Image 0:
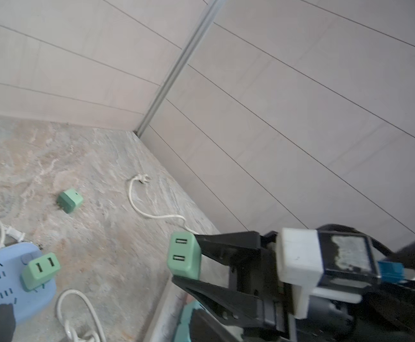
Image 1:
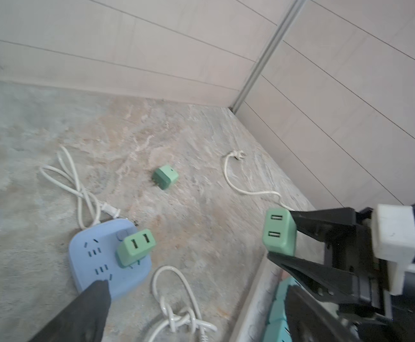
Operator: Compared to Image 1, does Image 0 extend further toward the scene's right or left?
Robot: right
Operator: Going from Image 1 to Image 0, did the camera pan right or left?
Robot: right
